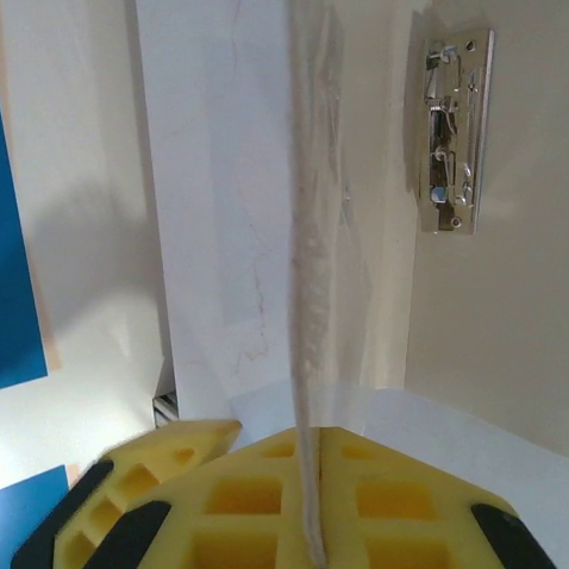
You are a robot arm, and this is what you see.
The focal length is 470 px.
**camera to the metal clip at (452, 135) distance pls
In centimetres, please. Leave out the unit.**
24.6

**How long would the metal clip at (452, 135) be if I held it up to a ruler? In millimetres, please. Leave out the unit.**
101

